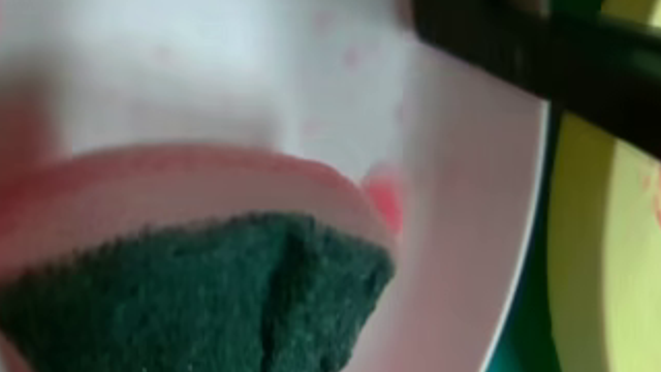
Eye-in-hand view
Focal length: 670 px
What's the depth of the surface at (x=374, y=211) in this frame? 11.8 centimetres.
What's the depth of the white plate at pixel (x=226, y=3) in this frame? 10.1 centimetres.
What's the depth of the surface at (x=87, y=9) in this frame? 8.9 centimetres.
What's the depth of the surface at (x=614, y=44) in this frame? 10.4 centimetres.
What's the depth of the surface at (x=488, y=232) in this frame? 13.0 centimetres.
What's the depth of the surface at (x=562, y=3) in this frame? 14.4 centimetres.
